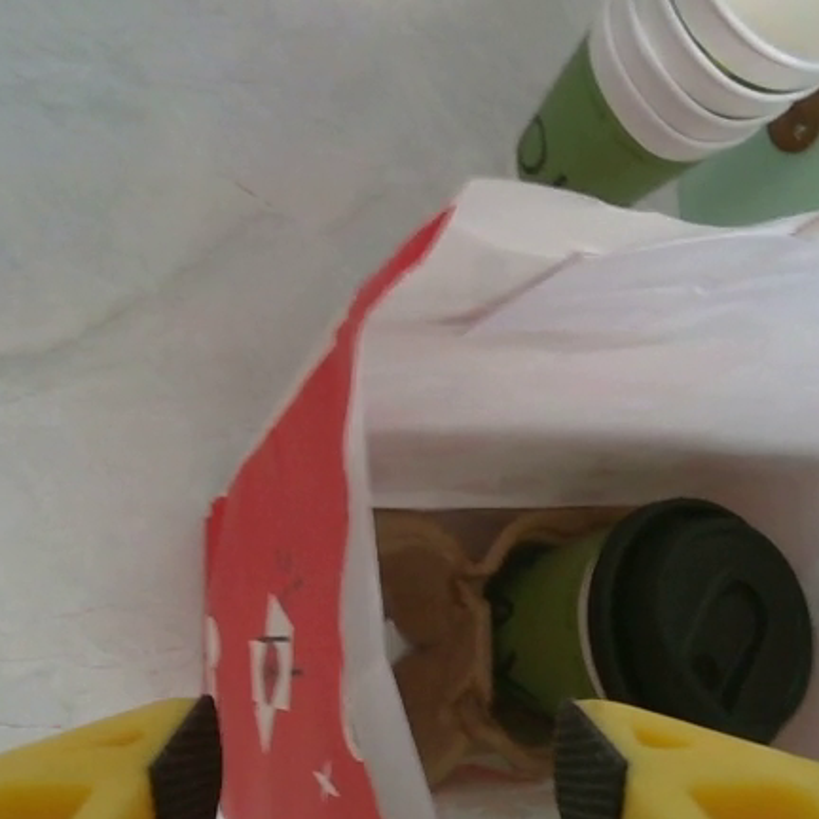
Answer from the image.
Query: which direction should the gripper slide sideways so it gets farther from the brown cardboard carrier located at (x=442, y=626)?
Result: left
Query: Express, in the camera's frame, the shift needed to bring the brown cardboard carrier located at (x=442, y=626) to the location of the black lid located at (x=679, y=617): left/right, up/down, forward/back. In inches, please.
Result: right 2.7 inches, up 0.7 inches and back 2.4 inches
